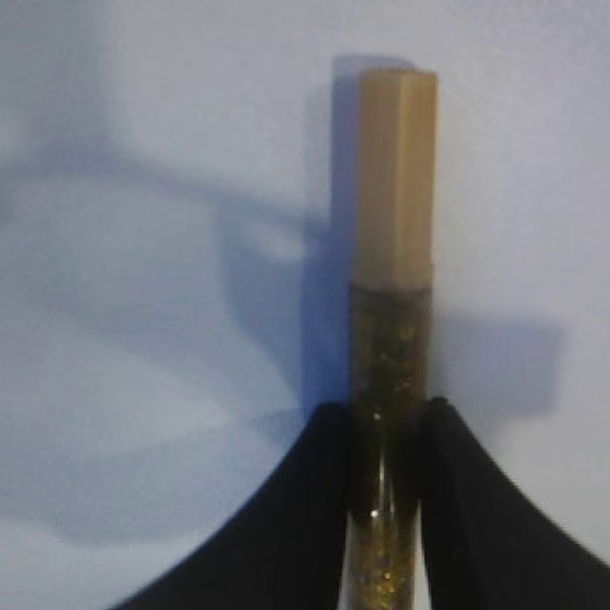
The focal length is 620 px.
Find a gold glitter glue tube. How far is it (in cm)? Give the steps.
Location: (392, 282)
Endpoints: (351, 338), (427, 341)
Size in the image = sqrt((427 - 351)^2 + (341 - 338)^2) = 76 px
Real size: about 1.3 cm
Depth = focal length * real size / size in the image = 620 * 1.3 / 76 = 10.6 cm
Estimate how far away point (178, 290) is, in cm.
10.7
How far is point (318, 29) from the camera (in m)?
0.094
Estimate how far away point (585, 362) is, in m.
0.124
